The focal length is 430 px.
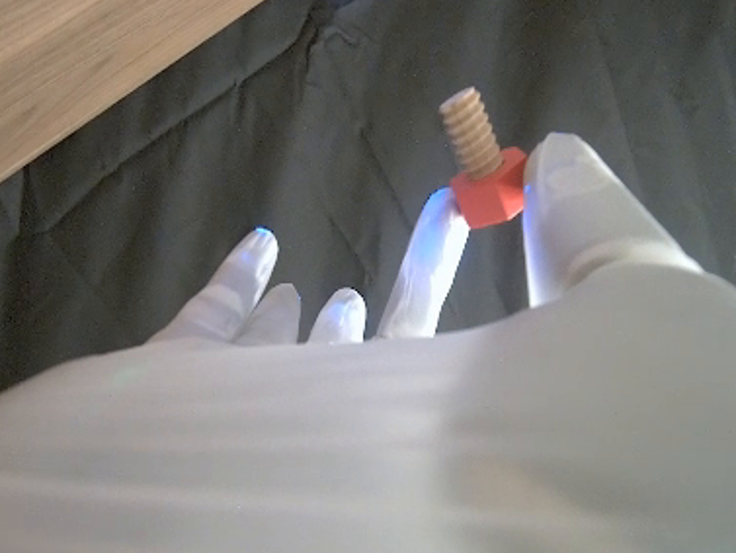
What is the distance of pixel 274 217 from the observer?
553 mm

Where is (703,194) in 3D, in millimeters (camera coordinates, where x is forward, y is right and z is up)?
(767, 554, 122)

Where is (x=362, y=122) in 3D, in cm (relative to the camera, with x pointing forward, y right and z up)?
(58.4, -1.0, 18.3)

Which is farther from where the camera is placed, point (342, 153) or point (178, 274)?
point (342, 153)

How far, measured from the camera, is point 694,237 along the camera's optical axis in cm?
76.8

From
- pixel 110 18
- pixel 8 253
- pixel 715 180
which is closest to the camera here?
pixel 110 18

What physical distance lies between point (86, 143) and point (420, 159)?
1.338 ft

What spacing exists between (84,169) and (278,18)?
0.917 ft

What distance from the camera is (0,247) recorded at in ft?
1.53

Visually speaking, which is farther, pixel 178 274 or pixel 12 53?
pixel 178 274

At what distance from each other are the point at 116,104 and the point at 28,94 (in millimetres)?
121

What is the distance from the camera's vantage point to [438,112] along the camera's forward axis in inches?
24.30

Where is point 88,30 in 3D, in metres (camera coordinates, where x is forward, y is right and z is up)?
(0.362, -0.231, 0.186)

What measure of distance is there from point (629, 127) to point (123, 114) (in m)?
0.71

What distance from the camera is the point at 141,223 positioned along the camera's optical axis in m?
0.51

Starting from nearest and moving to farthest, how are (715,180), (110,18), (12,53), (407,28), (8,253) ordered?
(12,53) → (110,18) → (8,253) → (407,28) → (715,180)

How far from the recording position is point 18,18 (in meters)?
0.30

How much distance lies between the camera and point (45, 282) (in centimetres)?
48.0

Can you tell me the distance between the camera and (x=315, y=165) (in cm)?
56.7

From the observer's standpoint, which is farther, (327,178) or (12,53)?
(327,178)

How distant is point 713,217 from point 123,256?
3.003 feet

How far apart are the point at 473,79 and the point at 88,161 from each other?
1.635ft

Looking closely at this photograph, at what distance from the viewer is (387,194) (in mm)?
601
